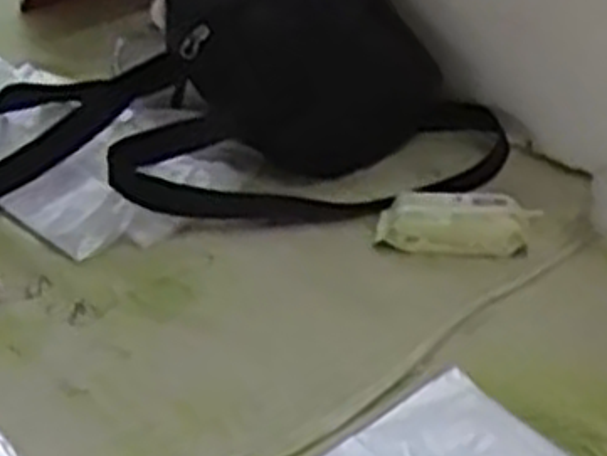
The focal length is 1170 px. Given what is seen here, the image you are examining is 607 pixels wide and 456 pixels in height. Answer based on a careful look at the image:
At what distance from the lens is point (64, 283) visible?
28.70 inches

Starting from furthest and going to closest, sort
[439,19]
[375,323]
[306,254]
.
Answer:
[439,19] > [306,254] > [375,323]

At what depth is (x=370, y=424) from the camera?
60.2cm

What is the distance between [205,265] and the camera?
0.74m

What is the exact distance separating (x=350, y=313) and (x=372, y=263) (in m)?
0.06

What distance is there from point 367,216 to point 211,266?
0.369 feet

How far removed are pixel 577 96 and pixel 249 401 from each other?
0.32 metres

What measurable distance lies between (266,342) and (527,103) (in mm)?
284

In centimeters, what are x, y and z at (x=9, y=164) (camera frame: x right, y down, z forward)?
(-19.7, -4.3, 77.8)

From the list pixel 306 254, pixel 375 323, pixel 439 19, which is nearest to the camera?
pixel 375 323

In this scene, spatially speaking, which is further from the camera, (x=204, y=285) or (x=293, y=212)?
(x=293, y=212)

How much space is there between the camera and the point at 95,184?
30.83 inches

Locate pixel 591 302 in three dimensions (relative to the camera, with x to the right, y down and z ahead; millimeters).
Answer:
(168, 43, 689)

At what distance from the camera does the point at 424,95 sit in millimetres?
810

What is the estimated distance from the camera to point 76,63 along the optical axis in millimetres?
1046

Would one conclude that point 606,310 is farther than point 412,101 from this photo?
No

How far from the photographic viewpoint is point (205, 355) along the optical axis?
0.66 m

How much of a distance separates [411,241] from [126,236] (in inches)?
7.33

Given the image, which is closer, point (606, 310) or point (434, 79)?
point (606, 310)

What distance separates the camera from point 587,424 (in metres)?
0.60

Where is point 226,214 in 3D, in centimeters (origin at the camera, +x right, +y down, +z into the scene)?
(-5.2, -0.9, 78.7)

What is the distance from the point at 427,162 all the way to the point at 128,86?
21.9cm

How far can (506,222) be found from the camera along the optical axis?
74.1 centimetres
